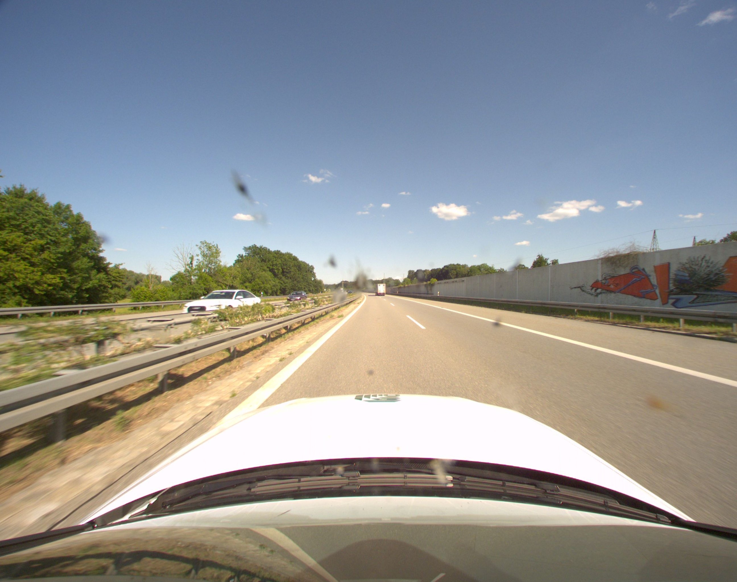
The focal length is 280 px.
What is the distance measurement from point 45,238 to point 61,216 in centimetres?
768

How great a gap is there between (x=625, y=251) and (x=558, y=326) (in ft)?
21.2

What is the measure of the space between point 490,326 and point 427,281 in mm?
43978

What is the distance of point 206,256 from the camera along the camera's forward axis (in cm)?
6595

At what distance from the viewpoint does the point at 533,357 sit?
19.7 feet

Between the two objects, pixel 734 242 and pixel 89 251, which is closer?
pixel 734 242

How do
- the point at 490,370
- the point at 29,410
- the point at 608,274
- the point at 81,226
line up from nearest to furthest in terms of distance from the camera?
1. the point at 29,410
2. the point at 490,370
3. the point at 608,274
4. the point at 81,226

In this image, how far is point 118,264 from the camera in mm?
41210

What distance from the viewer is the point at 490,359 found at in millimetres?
5947

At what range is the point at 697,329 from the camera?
862 centimetres

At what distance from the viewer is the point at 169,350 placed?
3.62 m

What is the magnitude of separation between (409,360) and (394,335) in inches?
140

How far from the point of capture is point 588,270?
15.3 metres

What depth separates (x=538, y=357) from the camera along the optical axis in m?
6.00

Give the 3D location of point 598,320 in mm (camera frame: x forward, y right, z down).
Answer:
(12204, 9955, 1356)

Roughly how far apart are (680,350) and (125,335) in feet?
36.9

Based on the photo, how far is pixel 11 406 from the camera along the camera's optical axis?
2115 millimetres

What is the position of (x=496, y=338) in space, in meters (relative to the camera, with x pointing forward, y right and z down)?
(8.51, 3.78, 1.49)

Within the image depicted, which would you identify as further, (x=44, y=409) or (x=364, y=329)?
(x=364, y=329)

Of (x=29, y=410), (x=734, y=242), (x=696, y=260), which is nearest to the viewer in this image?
(x=29, y=410)

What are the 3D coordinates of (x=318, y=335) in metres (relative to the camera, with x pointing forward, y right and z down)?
(9.64, -1.93, 1.60)

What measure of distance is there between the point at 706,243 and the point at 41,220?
43885 mm

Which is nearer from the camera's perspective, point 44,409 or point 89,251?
point 44,409
